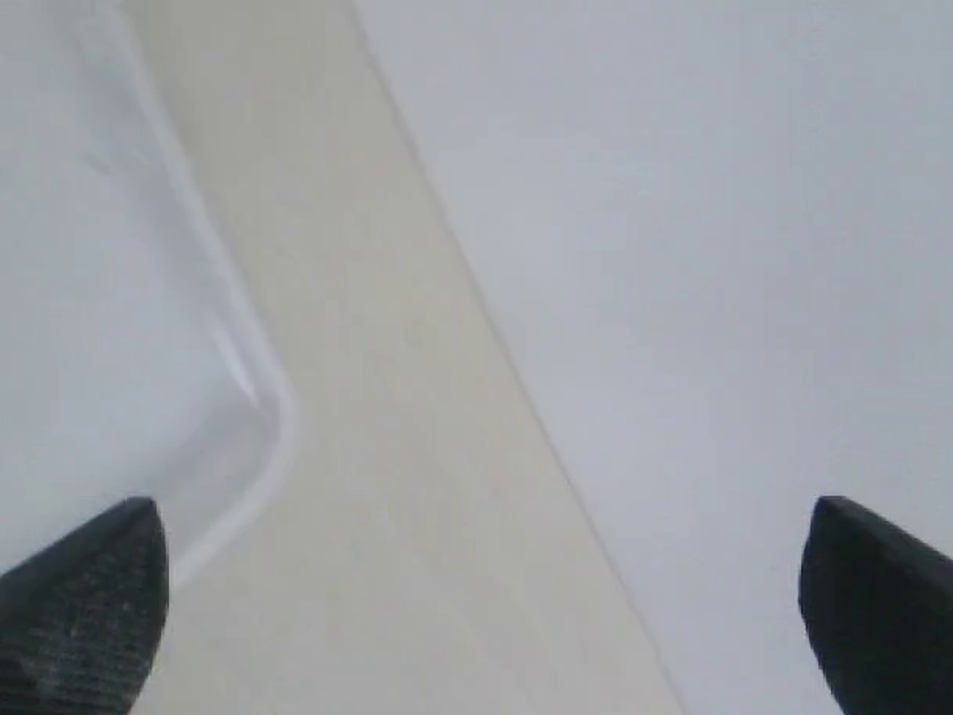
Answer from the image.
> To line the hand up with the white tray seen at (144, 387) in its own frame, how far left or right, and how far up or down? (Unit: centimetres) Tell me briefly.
Go 10.3 cm to the left and 2.1 cm down.
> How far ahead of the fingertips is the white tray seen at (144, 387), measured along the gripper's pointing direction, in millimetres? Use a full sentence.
In the gripper's forward direction, the gap from the tips to the white tray seen at (144, 387) measures 111 mm.
